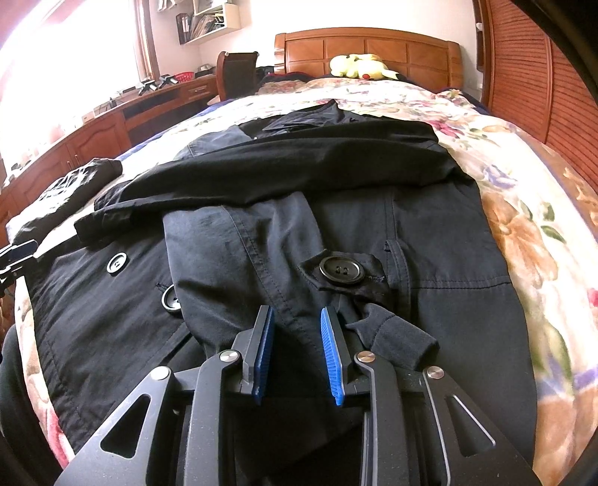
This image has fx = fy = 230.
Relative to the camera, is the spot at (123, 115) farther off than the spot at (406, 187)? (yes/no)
yes
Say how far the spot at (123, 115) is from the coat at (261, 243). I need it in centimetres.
142.4 centimeters
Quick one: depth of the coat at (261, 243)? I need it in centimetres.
15.7 centimeters
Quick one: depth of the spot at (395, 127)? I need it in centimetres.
26.0 centimeters
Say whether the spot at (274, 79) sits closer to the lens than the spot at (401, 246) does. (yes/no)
no
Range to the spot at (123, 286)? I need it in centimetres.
14.2 centimeters
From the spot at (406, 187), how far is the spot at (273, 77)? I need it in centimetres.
169.3 centimeters
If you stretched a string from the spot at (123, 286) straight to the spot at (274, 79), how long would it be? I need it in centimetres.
174.4 centimeters
